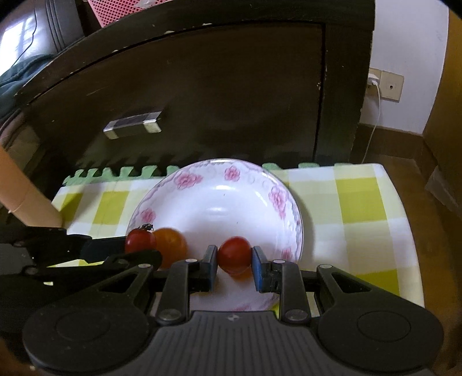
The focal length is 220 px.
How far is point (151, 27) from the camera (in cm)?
15.0
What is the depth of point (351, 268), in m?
0.184
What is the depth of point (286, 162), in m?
0.273
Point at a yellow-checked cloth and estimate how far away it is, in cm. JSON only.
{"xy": [357, 229], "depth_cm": 20.3}
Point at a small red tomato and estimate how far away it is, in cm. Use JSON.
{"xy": [234, 252], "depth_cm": 13.8}
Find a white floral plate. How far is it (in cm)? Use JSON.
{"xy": [214, 200], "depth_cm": 25.1}
